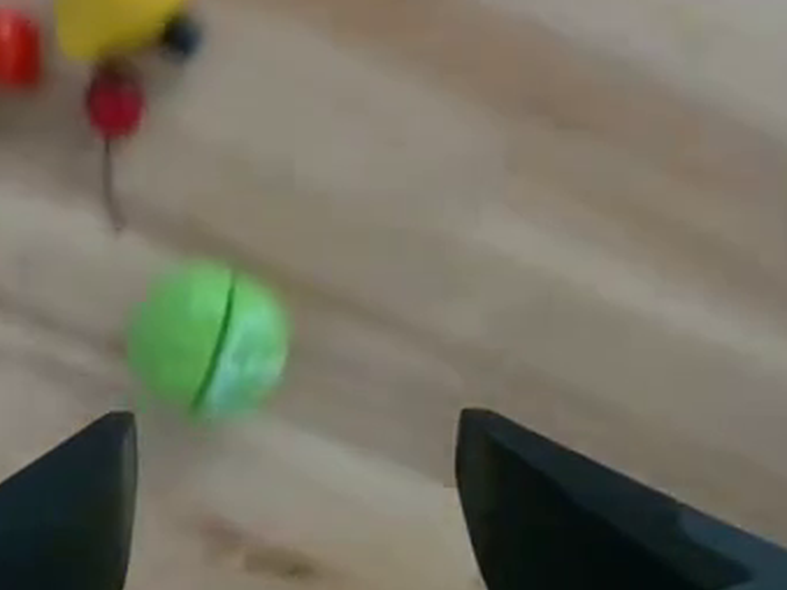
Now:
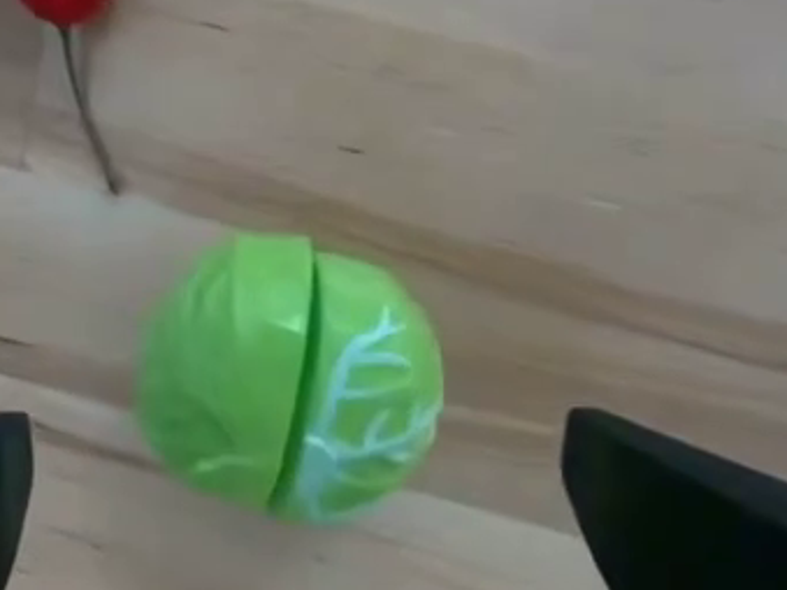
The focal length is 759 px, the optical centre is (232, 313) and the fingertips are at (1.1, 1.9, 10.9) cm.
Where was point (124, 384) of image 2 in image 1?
[108, 337]
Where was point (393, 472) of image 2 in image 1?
[258, 389]
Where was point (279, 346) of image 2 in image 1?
[209, 317]
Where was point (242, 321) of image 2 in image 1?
[193, 309]
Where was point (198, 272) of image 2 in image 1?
[170, 282]
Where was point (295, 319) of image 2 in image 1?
[219, 309]
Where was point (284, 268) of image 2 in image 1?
[217, 285]
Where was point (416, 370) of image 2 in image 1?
[276, 337]
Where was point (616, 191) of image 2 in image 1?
[375, 256]
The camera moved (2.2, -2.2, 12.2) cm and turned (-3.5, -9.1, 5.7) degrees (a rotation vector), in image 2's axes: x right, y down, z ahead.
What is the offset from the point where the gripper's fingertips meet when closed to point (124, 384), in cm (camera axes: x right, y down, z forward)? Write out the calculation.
In image 1: (108, 337)
Lens distortion: small
Corrected for the turn = (108, 337) rotated by (3.5, 9.1, -5.7) degrees = (230, 297)
Shift in x = 230 - 124 = 106 px
Pixels from centre = 230 - 232 = -2 px
Depth = (focal length * move right - pixels from centre * move ahead) / shift = (759 * 2.2 - (-2) * 12.2) / 106 = (1669.8 - (-24.4)) / 106 = 1694.2 / 106 = 16.0 cm
Right of the camera = (x - centre x) * depth / focal length = (124 - 232) * 16.0 / 759 = -2.3 cm
Down from the camera = (y - centre y) * depth / focal length = (384 - 313) * 16.0 / 759 = 1.5 cm
Offset = (right, down, depth) - fingertips = (-2.3, 1.5, 16.0) - (1.1, 1.9, 10.9) = (-3.4, -0.4, 5.1) cm
Between the fingers? no
